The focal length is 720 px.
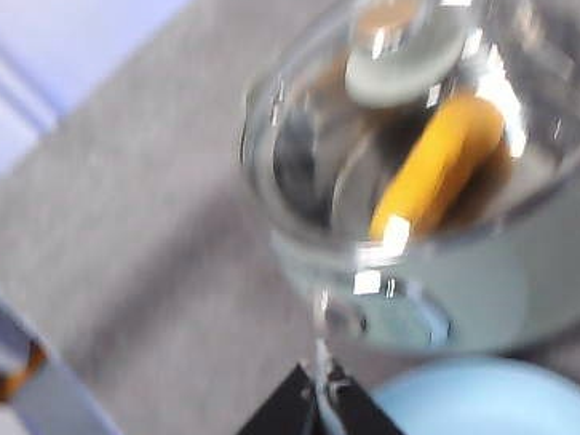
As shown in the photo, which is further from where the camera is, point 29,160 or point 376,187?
point 29,160

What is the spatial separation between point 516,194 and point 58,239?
1.525ft

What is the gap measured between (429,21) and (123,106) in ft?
1.732

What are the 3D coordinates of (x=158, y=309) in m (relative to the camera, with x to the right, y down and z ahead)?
(-0.111, 0.078, 0.613)

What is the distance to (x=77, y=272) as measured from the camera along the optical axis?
691 millimetres

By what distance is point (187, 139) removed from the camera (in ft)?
2.438

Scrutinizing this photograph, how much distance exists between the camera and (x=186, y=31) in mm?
885

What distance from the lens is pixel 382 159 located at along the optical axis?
0.534m

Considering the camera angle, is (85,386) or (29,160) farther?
(29,160)

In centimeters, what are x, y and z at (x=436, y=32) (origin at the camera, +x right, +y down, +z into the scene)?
(7.9, -9.9, 38.7)

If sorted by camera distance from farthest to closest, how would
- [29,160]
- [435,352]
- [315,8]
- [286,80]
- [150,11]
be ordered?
[150,11] → [29,160] → [315,8] → [286,80] → [435,352]

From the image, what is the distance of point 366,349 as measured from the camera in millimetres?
495

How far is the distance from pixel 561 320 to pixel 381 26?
193 mm

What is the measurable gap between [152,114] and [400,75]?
1.512ft

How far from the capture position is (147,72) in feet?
2.837

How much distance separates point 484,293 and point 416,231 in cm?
7.2

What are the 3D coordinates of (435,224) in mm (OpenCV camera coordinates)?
(92, 5, 450)

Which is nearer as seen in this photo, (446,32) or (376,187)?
(446,32)

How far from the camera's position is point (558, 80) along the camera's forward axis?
1.492 ft

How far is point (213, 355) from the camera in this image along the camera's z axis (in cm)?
55.6

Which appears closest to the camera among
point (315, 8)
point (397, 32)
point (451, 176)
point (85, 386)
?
point (397, 32)

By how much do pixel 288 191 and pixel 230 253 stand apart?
0.519 feet

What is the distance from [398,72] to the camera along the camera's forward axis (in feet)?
1.288
